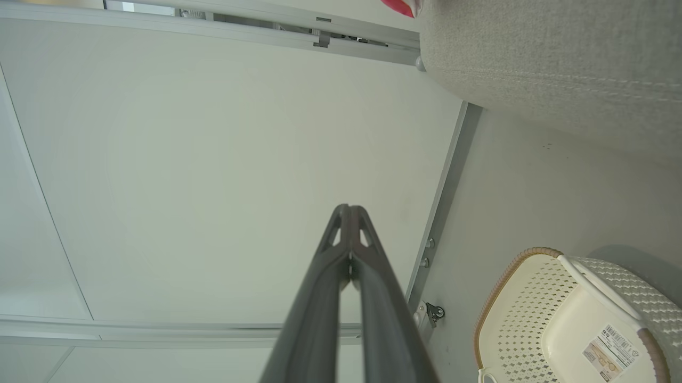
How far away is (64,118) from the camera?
0.631m

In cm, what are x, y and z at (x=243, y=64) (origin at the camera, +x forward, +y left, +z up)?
(63.7, 23.8, 31.8)

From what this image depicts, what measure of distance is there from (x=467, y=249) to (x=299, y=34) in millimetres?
755

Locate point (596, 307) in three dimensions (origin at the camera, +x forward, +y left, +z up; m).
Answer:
(0.413, -0.425, -0.190)

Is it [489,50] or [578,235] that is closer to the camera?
[489,50]

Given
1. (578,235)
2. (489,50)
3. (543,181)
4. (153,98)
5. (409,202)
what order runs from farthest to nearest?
(409,202)
(153,98)
(543,181)
(578,235)
(489,50)

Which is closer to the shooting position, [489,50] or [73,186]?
[489,50]

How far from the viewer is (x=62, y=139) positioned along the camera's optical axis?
650 millimetres

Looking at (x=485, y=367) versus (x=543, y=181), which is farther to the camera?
(x=543, y=181)

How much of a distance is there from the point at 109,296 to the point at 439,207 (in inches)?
46.71

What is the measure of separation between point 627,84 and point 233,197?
0.801 metres

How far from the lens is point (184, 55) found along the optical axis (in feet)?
2.015

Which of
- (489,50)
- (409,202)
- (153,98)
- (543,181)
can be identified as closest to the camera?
(489,50)

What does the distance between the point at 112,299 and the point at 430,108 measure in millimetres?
1215

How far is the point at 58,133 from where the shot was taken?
0.644 metres

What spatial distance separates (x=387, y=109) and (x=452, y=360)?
2.646 feet

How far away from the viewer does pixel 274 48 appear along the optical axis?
2.069 ft

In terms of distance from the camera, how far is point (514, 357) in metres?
0.486

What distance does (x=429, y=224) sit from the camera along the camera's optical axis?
891mm

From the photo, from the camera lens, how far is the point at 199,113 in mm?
670

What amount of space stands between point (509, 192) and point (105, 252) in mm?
1185

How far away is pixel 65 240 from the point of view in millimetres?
768

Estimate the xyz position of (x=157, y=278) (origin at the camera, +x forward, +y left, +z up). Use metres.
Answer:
(0.857, 0.609, -0.288)
